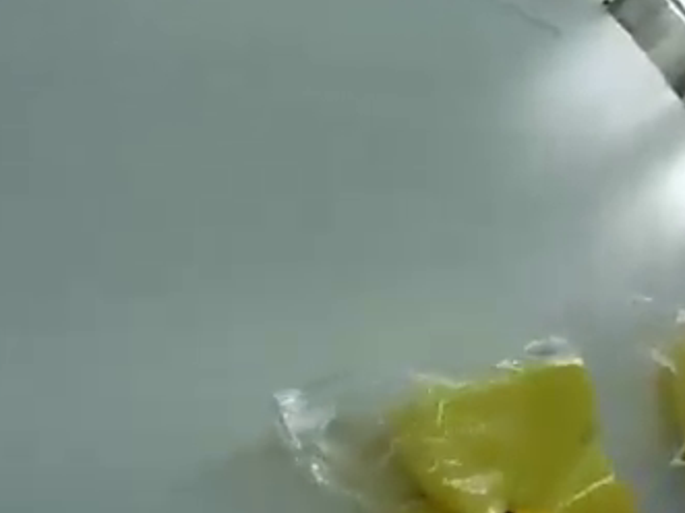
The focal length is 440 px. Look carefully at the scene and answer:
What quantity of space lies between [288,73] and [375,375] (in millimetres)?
134

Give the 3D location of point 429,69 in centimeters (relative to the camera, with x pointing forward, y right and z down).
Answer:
(23.3, 4.3, -10.8)

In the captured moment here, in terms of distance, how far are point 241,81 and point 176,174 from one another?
2.16 inches

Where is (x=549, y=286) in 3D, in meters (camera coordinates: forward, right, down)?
(0.187, 0.095, 0.013)

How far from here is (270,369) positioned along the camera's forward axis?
0.12m

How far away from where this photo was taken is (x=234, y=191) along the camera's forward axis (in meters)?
0.15

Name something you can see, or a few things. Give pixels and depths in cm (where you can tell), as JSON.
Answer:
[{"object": "white table", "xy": [174, 162], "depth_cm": 14.5}, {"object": "clear bag", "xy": [497, 441]}]

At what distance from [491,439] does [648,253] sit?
23.2 centimetres

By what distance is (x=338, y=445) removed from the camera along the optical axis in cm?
11.8

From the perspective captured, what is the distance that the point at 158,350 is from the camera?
4.54 inches

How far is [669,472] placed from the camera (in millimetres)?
159

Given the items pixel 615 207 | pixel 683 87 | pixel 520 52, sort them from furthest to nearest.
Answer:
pixel 683 87
pixel 520 52
pixel 615 207

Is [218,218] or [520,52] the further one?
[520,52]

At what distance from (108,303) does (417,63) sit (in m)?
0.20

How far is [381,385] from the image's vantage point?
13.4 centimetres

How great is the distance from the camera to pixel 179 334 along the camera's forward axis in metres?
0.12

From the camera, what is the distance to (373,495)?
111mm

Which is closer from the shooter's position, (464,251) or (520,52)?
(464,251)
